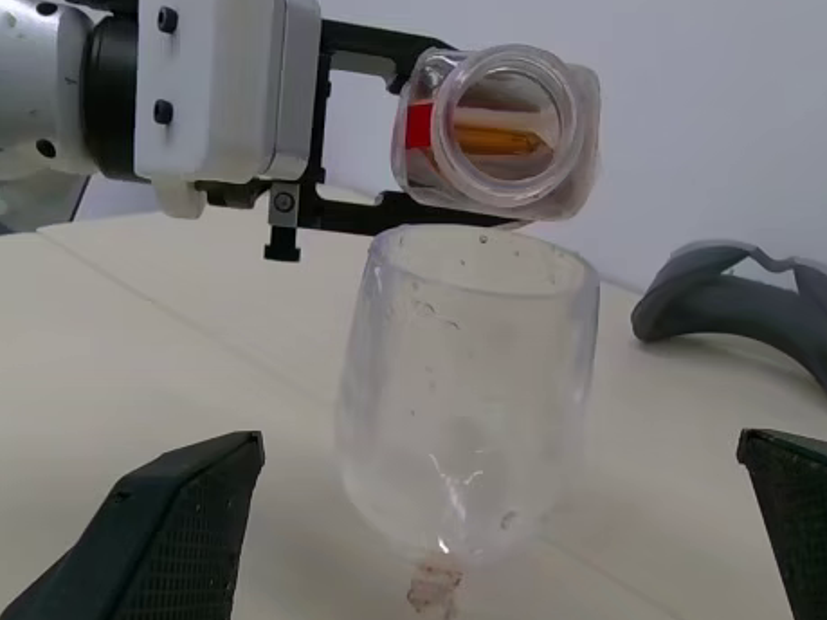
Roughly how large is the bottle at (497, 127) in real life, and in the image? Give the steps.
Real size ≈ 5.5 cm
Edges: (399, 112), (596, 144)
Size in pixels = √((596 − 399)² + (144 − 112)²) = 200 px
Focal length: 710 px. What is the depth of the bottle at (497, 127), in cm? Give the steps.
Depth = focal length × real size ÷ size in pixels = 710 × 5.5 ÷ 200 = 19.5 cm
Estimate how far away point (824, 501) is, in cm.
8.2
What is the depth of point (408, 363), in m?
0.177
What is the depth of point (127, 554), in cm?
6.6
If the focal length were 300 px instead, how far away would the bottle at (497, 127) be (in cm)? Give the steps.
Depth = focal length × real size ÷ size in pixels = 300 × 5.5 ÷ 200 = 8.2 cm
